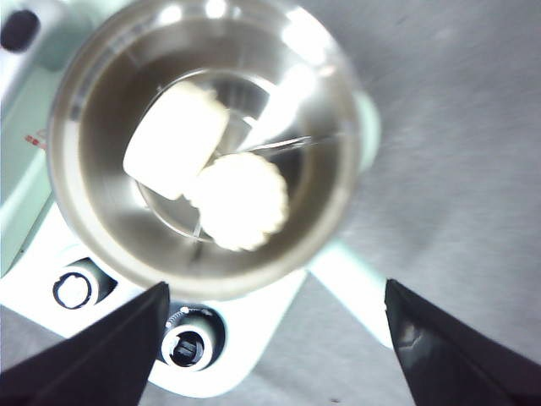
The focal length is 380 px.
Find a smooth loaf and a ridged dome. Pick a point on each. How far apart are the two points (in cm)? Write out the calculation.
Smooth loaf: pixel (175, 139), depth: about 19.2 cm
Ridged dome: pixel (241, 201), depth: about 20.7 cm
Gap in the image plane: about 4.4 cm
Depth gap = 20.7 - 19.2 = 1.5 cm
Total distance = sqrt(gap in the image plane^2 + depth gap^2) = sqrt(4.4^2 + 1.5^2) = 4.6 cm
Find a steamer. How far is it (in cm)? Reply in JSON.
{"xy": [93, 211], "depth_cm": 19.2}
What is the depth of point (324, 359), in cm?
34.2
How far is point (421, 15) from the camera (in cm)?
32.5
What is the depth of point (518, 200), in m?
0.34
